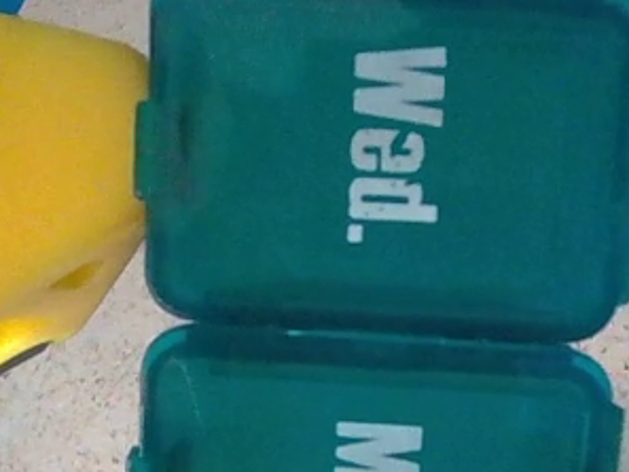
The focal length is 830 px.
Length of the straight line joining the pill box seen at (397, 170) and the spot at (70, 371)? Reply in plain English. I'd say 37 cm.
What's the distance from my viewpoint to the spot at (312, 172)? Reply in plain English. Maybe 7 cm.
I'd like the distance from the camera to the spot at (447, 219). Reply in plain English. Estimated at 7 cm.
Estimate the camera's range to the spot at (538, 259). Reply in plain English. That's 7 cm.
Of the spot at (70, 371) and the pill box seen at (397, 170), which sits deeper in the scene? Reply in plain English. The more distant is the spot at (70, 371).
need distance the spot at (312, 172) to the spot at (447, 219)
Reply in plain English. 1 cm or so.
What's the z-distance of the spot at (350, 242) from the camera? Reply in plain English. 7 cm.
